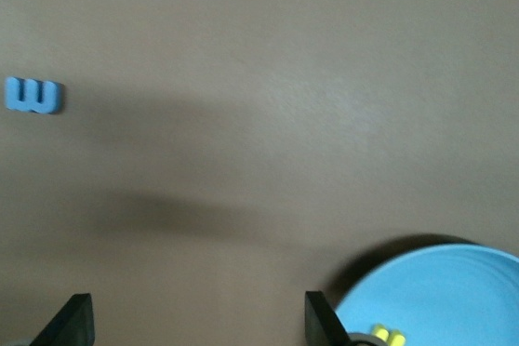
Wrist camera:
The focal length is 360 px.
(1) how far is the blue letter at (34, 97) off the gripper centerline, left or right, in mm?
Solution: 126 mm to the left
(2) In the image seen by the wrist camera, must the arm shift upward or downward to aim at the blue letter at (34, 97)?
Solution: Up
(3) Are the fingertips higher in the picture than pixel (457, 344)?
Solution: Yes
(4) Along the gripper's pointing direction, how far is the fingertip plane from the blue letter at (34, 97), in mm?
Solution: 111 mm
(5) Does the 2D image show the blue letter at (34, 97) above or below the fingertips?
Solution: Above
